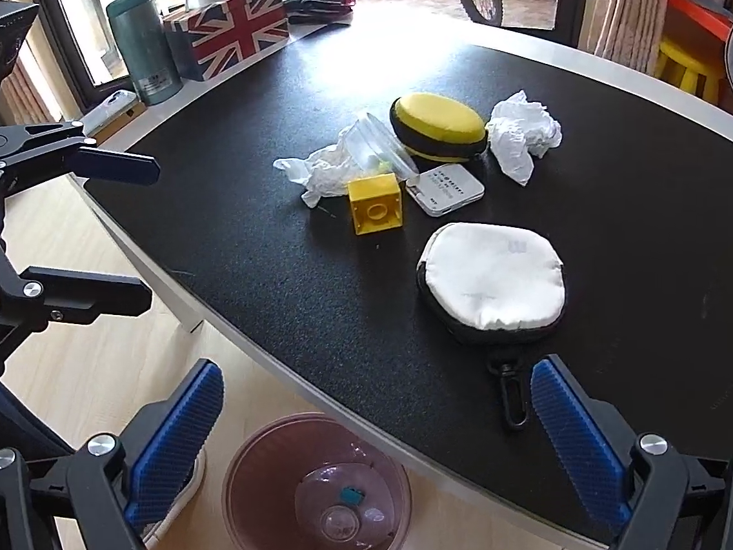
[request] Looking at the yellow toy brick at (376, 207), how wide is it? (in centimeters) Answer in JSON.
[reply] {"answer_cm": 3.1}
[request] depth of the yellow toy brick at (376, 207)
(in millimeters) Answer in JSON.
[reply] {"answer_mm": 247}
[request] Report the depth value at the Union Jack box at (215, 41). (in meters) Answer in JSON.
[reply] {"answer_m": 0.441}
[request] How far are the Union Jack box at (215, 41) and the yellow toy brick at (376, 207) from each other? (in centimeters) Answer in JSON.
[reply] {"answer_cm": 38.2}
